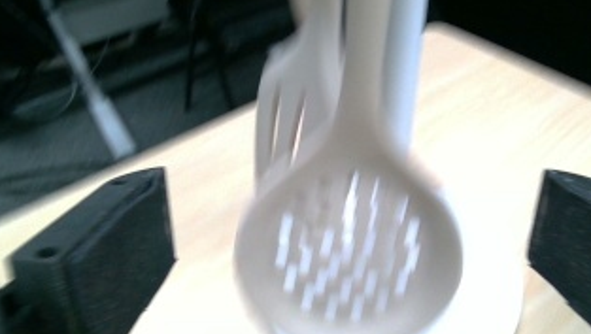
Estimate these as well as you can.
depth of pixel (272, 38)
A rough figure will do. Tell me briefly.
Approximately 118 cm.
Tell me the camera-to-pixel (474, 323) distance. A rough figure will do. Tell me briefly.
It's about 28 cm away.
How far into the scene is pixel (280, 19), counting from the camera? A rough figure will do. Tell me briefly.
I'd estimate 117 cm.
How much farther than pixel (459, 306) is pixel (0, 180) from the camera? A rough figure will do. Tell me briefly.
by 111 cm
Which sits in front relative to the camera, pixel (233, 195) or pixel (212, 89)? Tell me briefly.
The closer one is pixel (233, 195).
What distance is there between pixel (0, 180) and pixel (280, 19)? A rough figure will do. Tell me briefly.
That's roughly 106 cm.
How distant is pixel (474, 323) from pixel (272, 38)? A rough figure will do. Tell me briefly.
103 cm
